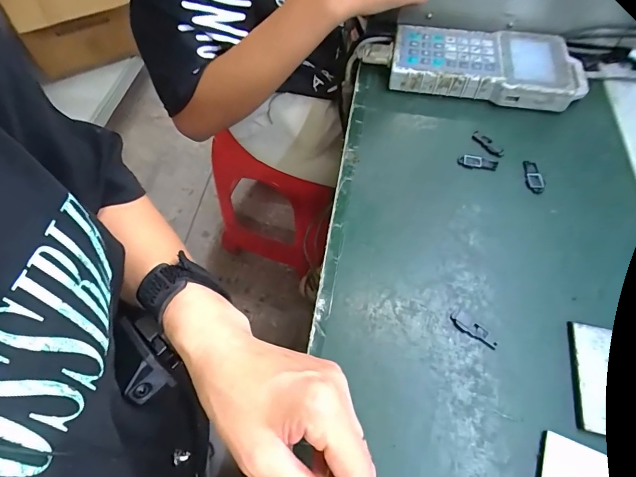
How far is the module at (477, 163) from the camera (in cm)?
40.4
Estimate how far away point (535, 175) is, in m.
0.391
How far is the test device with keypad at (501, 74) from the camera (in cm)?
46.3
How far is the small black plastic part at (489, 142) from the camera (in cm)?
41.4
